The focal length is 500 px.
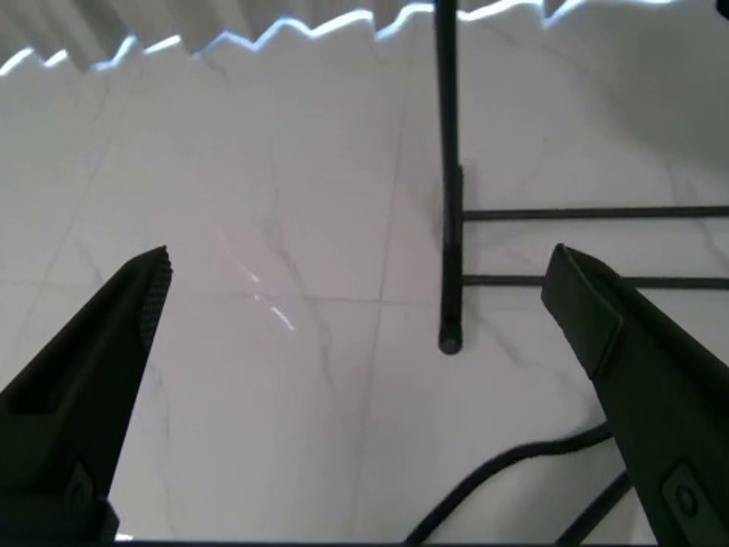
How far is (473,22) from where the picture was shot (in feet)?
3.945

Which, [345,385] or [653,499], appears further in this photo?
[345,385]

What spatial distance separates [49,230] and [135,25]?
0.585 metres

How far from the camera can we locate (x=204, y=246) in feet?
3.247

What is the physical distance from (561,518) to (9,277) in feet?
3.764

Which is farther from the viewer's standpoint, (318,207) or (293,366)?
(318,207)

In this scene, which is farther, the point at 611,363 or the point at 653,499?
the point at 611,363

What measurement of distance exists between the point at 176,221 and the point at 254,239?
19.0cm

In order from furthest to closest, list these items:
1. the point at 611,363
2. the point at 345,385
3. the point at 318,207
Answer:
the point at 318,207 > the point at 345,385 > the point at 611,363

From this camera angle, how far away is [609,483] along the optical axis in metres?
0.722

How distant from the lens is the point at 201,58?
4.127 feet

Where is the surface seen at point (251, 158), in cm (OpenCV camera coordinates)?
(-25.4, -25.6, 108.8)

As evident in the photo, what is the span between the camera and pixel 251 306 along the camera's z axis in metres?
0.913

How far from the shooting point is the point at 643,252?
2.914 feet

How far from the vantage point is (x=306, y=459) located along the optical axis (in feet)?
2.538

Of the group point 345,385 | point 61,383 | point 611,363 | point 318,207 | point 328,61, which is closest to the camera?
point 61,383

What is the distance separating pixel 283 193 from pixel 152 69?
58.9 cm

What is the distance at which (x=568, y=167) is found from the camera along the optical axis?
989mm

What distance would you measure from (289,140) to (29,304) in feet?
2.163

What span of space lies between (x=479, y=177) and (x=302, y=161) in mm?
369

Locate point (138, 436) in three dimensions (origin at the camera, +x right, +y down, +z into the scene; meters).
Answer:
(-0.383, 0.279, 0.801)

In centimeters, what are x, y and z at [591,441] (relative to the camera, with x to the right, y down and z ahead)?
(33.1, 24.7, 75.0)

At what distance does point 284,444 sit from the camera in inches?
31.03
